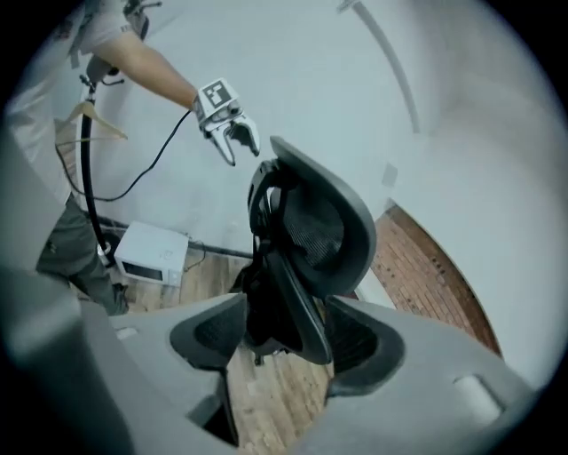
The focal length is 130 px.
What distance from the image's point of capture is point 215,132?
0.789ft

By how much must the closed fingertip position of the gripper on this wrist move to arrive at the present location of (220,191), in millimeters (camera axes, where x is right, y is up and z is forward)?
(-454, 309, 775)

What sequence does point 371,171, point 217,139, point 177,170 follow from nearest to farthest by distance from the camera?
1. point 217,139
2. point 177,170
3. point 371,171

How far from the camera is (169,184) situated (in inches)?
28.12

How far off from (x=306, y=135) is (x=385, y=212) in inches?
52.20

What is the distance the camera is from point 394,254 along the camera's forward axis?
1.231m

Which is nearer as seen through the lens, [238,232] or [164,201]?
[164,201]

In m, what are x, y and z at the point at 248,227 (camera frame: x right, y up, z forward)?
(-0.330, -0.004, 1.189)

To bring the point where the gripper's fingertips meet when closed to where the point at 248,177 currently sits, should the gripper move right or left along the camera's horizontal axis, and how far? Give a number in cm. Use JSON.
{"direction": "left", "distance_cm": 25.1}

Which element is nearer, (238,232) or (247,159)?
(247,159)

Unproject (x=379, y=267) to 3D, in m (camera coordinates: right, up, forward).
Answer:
(1.097, -0.460, 1.343)

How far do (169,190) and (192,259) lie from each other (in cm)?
63.1

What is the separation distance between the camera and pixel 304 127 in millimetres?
751

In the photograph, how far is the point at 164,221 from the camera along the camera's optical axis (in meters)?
0.849

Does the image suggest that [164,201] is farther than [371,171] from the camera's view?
No

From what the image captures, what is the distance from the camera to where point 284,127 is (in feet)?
2.383

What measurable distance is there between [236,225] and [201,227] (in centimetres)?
30.5

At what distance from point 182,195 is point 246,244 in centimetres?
75.1

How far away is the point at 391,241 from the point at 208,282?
6.329 ft

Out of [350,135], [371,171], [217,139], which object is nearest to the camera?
[217,139]

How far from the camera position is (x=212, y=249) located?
120.8cm

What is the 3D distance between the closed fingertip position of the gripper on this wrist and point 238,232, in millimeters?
1160

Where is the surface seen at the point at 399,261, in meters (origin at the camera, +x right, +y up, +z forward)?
(1.238, -0.369, 1.166)

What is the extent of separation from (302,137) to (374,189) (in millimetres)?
1073

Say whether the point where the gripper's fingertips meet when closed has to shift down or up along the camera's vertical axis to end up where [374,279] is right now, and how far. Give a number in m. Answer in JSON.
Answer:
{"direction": "down", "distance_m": 0.554}

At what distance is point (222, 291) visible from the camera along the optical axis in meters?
1.056

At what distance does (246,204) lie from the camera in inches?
40.19
